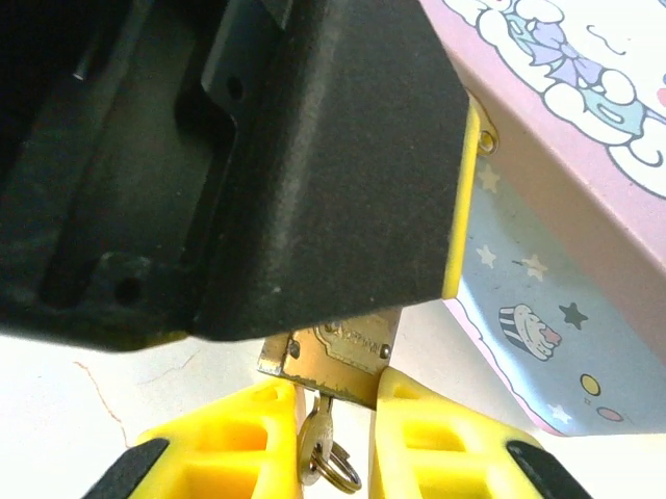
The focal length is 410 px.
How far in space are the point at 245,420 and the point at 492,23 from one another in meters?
0.11

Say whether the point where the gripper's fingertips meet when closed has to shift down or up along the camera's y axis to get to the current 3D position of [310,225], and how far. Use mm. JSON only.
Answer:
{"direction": "up", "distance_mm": 36}

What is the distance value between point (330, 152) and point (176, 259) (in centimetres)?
2.1

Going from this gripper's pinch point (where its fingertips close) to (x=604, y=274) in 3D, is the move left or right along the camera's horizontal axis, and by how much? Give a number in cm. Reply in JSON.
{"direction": "right", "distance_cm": 5.6}

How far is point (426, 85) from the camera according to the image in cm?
6.2

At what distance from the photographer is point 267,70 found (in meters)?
0.05

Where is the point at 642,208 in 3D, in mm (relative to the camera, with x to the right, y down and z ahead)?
(60, -8, 78)

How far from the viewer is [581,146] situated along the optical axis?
0.280 ft

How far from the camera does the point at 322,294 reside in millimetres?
46

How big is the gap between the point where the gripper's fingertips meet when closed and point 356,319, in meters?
0.02

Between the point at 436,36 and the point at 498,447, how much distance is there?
65 mm

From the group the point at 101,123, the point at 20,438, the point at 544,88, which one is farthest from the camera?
the point at 20,438

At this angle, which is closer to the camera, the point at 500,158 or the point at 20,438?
the point at 500,158

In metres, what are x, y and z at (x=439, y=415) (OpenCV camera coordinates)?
(0.019, 0.029, 0.072)

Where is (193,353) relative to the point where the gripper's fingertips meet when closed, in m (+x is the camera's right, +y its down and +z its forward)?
(-0.050, 0.003, 0.049)

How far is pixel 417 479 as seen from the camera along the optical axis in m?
0.06

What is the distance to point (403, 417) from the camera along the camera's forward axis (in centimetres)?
7.2

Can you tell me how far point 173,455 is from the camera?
6.0 cm

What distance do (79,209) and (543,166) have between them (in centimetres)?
8.6

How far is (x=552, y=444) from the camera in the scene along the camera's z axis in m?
0.14

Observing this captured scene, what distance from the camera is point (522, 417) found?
5.44 inches

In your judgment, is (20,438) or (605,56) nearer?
(605,56)

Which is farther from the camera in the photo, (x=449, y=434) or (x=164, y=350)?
(x=164, y=350)

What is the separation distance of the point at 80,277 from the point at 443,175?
0.166 feet

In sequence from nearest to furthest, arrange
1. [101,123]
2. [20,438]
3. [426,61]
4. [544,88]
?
[101,123] → [426,61] → [544,88] → [20,438]

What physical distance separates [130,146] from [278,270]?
0.02 m

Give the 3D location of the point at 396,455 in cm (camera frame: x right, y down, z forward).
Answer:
(1.0, 3.1, 6.0)
